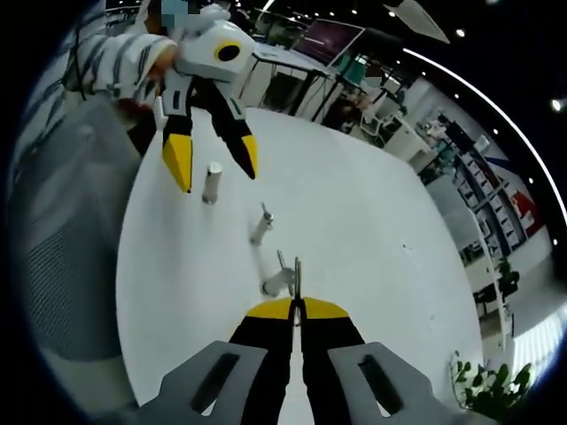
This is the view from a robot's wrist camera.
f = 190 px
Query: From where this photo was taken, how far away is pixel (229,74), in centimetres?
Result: Roughly 15.7 centimetres from the viewpoint.
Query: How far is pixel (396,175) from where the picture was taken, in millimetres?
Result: The depth is 687 millimetres.
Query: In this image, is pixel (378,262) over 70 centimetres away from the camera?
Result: no
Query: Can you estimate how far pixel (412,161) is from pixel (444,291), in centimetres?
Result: My estimate is 350.0 centimetres.
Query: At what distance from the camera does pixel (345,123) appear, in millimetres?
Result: It's roughly 2228 millimetres from the lens.
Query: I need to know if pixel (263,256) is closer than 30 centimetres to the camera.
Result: yes
